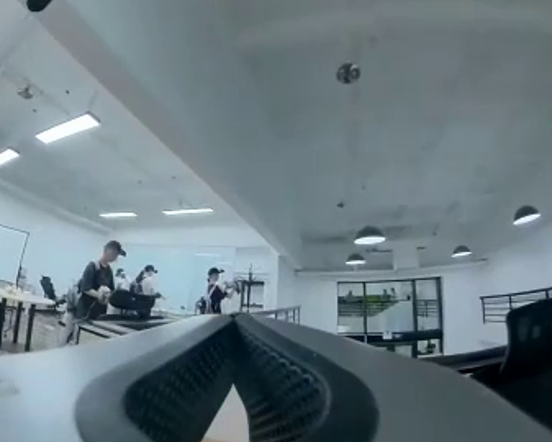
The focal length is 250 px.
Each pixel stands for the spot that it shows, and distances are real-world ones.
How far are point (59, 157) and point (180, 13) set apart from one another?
15.821ft

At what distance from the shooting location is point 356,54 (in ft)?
7.892

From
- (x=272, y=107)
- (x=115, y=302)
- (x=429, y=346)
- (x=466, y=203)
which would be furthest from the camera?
(x=429, y=346)

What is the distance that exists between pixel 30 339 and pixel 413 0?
6.332 m

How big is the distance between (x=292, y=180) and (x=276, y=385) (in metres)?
4.888

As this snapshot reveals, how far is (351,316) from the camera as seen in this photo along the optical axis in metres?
6.929

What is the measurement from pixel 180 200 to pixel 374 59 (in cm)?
530.4

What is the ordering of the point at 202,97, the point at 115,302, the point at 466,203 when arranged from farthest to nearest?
the point at 466,203 → the point at 202,97 → the point at 115,302

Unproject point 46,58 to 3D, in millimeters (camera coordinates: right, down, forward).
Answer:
(-2861, -2046, 1922)

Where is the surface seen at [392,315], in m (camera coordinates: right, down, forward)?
(3.349, 2.703, 6.818)

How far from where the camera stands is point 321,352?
8.0cm

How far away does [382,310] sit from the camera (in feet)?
22.631

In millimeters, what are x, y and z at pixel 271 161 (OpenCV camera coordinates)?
(-63, -890, 3628)

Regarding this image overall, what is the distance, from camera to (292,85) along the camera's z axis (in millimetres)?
2822

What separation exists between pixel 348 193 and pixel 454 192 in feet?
8.322

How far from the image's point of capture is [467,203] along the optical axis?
546.6 centimetres

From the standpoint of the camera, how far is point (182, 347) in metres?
0.079

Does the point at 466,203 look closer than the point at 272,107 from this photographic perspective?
No

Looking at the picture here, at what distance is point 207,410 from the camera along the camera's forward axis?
0.088 metres

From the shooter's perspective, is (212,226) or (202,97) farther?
(212,226)

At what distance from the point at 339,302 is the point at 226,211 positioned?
4.141 metres

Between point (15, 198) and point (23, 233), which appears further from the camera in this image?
point (15, 198)

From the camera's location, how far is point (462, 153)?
398.3cm
